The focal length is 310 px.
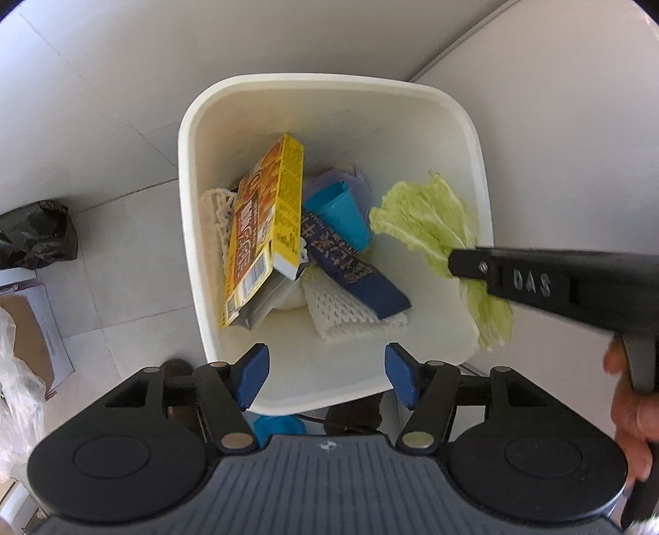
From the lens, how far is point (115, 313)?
0.472 m

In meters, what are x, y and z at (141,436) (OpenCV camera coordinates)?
(-0.042, 0.036, 0.053)

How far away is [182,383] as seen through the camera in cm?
8.5

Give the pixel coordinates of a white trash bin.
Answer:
(193, 136)

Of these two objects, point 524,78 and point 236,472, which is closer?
point 236,472

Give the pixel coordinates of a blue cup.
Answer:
(341, 214)

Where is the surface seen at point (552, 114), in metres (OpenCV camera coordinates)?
(0.102, -0.074, 0.094)

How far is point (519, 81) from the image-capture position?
10.4 cm

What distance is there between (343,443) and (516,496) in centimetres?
3.8

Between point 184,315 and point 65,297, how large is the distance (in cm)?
27.2

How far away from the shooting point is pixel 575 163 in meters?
0.093

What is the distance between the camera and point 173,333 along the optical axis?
0.502 m

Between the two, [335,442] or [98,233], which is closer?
[335,442]

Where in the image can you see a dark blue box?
[354,268]

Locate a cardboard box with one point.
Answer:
[29, 328]

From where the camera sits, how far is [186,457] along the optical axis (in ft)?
0.163

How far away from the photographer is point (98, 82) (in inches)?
5.48

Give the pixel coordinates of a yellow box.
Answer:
(264, 230)

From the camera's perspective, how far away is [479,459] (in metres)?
0.048

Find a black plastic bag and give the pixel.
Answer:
[37,234]

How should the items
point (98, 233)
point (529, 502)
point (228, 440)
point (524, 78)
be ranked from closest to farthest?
point (529, 502)
point (228, 440)
point (524, 78)
point (98, 233)

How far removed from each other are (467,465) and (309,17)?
249 millimetres

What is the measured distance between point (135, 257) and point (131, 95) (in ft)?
1.179
